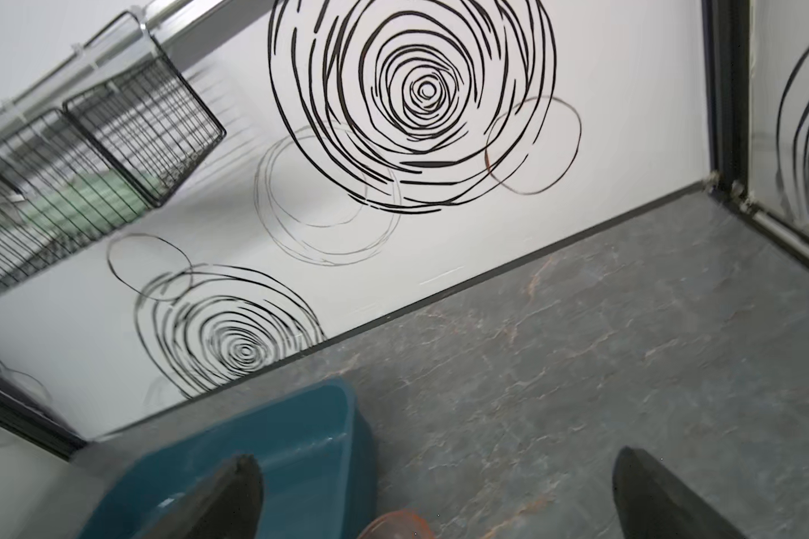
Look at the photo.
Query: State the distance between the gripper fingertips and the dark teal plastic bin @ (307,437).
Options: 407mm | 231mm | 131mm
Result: 407mm
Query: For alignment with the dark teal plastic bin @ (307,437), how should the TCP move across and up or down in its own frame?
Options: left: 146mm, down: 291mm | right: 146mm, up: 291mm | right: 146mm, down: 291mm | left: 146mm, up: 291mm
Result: left: 146mm, down: 291mm
